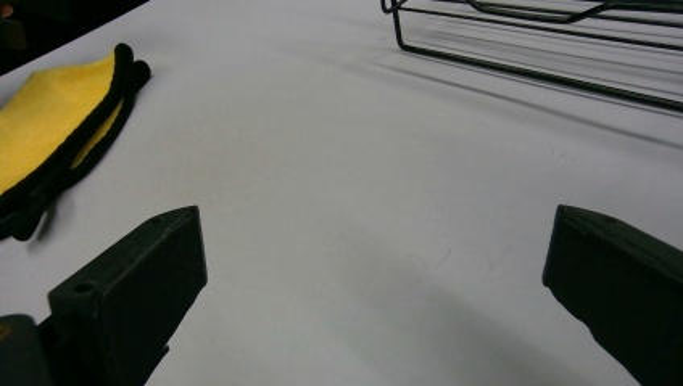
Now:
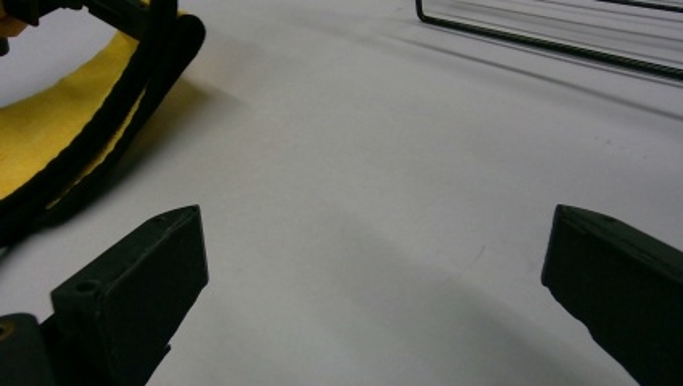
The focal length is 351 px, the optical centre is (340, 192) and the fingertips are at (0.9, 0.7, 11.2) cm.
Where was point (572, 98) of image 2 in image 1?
[534, 117]
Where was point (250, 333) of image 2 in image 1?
[240, 332]
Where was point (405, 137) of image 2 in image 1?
[384, 153]
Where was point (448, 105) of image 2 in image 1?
[423, 124]
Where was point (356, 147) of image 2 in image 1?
[340, 163]
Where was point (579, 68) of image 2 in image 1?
[540, 90]
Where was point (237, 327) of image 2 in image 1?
[228, 327]
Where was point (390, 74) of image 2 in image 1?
[372, 97]
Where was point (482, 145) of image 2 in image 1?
[452, 159]
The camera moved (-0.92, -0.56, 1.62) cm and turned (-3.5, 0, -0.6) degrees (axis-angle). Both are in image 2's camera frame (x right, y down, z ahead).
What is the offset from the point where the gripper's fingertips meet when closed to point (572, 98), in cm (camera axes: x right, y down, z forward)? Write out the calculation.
Match in image 1: (534, 117)
Lens distortion: small
Without the rotation = (534, 117) rotated by (3.5, 0, 0.6) degrees = (538, 96)
Disparity in x = 538 - 572 = -34 px
Pixels from centre = 538 - 340 = 198 px
Depth = (focal length * move right - pixels from centre * move ahead) / disparity = (351 * (-0.92) - 198 * 1.62) / (-34) = (-322.92 - 320.76) / (-34) = -643.68 / (-34) = 18.9 cm
Right of the camera = (x - centre x) * depth / focal length = (572 - 340) * 18.9 / 351 = 12.5 cm
Down from the camera = (y - centre y) * depth / focal length = (98 - 192) * 18.9 / 351 = -5.1 cm
Offset = (right, down, depth) - fingertips = (12.5, -5.1, 18.9) - (0.9, 0.7, 11.2) = (11.6, -5.8, 7.7) cm
Between the fingers? no
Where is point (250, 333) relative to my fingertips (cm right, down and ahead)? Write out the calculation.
Match in image 1: (240, 332)
Lens distortion: small
Without the rotation = (240, 332) rotated by (3.5, 0, 0.6) degrees = (241, 307)
Disparity in y = 307 - 333 = -26 px
Pixels from centre = 307 - 192 = 115 px
Depth = (focal length * move down - pixels from centre * move ahead) / disparity = (351 * (-0.56) - 115 * 1.62) / (-26) = (-196.56 - 186.3) / (-26) = -382.86 / (-26) = 14.7 cm
Right of the camera = (x - centre x) * depth / focal length = (250 - 340) * 14.7 / 351 = -3.8 cm
Down from the camera = (y - centre y) * depth / focal length = (333 - 192) * 14.7 / 351 = 5.9 cm
Offset = (right, down, depth) - fingertips = (-3.8, 5.9, 14.7) - (0.9, 0.7, 11.2) = (-4.7, 5.2, 3.5) cm
Between the fingers? no
